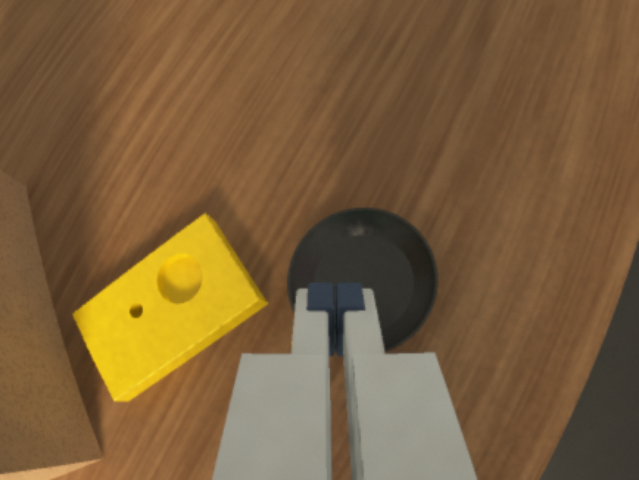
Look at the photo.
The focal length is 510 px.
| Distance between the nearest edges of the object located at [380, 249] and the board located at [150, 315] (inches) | 0.4 |
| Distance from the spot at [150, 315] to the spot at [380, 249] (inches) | 3.7 |
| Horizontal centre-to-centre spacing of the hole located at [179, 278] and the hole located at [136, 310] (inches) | 0.9 |
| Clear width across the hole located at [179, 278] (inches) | 0.8 |
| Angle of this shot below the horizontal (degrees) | 71 |
